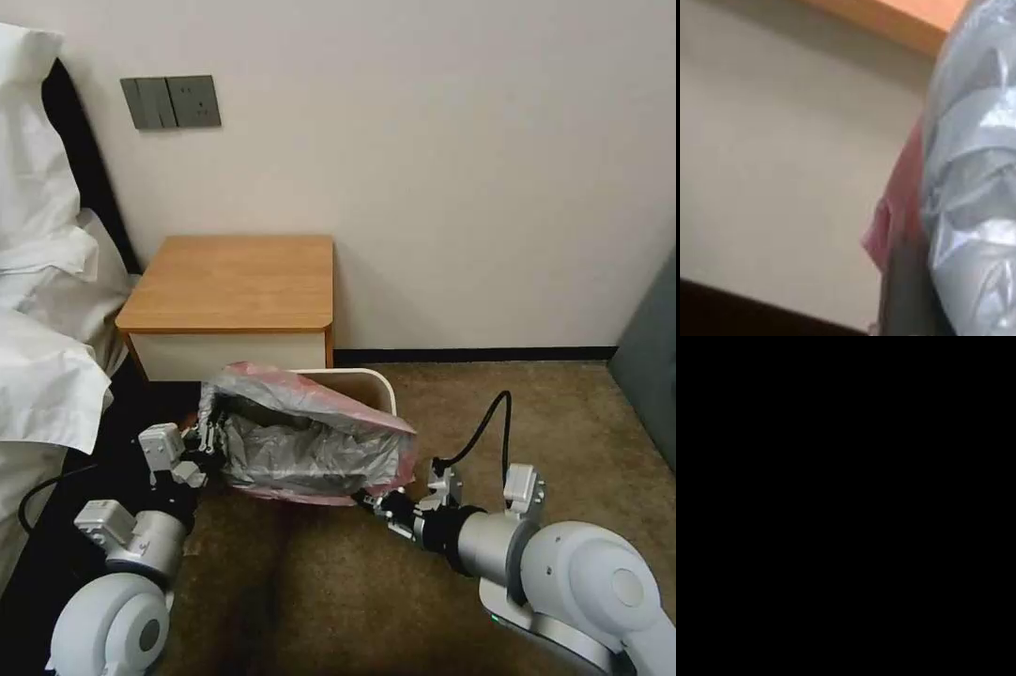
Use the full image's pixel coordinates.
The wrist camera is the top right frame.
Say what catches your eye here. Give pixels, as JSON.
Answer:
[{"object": "garbage bag", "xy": [999, 266]}]

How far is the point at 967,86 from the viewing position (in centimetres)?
12.5

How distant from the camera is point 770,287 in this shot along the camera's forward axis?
1.060ft

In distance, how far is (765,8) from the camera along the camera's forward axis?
26.6 centimetres

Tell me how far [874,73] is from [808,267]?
98 millimetres

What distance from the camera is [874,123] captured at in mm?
288

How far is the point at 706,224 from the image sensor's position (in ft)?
1.017

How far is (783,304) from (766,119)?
89 mm

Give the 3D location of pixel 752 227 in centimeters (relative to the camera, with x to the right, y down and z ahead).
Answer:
(-5.3, 2.6, 31.0)

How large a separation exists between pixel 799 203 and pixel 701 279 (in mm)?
70

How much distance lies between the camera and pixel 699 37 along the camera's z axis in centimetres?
27.5

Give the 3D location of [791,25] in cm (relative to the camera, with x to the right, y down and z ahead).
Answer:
(-2.6, -5.1, 26.8)

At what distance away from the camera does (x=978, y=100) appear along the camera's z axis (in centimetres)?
12.2

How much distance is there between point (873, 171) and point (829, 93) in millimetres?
41

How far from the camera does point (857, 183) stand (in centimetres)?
30.1

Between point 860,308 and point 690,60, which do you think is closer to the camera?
point 690,60
